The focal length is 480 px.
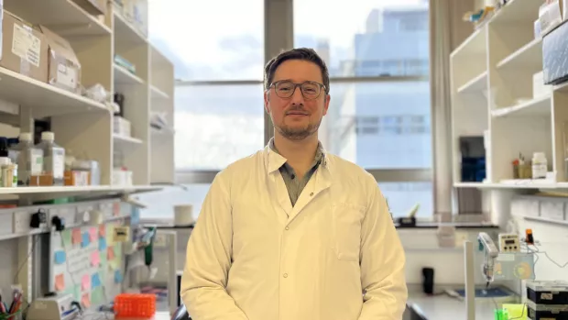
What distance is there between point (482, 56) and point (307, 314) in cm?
233

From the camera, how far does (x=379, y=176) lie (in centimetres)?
351

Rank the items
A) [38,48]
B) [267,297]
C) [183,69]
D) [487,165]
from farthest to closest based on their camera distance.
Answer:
[183,69]
[487,165]
[38,48]
[267,297]

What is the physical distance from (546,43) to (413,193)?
1.92 metres

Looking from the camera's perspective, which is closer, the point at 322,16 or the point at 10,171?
the point at 10,171

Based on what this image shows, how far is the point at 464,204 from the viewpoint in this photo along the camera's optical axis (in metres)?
3.24

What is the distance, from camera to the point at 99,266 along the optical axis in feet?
8.53

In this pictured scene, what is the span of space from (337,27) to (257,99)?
807 millimetres

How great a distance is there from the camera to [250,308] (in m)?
1.26

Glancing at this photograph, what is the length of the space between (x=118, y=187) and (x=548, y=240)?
2.04 metres

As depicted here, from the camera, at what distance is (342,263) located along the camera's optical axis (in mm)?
1292

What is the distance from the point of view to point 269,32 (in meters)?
3.51

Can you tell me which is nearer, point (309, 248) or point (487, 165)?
point (309, 248)

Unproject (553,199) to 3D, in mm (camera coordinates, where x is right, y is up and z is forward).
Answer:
(1275, -186, 2266)

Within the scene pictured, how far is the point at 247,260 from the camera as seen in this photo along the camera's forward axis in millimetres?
1286

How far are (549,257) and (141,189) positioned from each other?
6.94 feet

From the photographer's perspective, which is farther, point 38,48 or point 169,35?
point 169,35

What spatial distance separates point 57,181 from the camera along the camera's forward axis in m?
1.76

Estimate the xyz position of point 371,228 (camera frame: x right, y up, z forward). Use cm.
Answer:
(25, -19, 136)

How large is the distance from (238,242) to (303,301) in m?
0.23

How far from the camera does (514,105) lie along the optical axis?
2258 mm

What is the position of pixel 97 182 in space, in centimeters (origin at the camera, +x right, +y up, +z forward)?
(-82, -10, 210)

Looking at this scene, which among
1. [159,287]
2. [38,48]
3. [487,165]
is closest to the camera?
[38,48]
